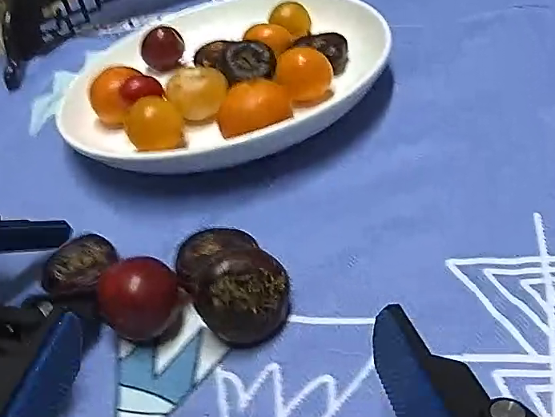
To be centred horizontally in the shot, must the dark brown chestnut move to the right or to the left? right
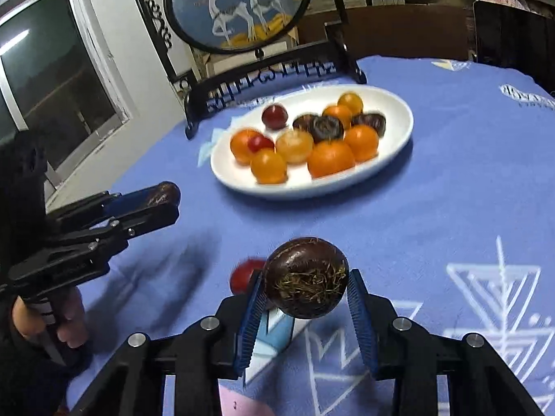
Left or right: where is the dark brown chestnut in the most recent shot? right
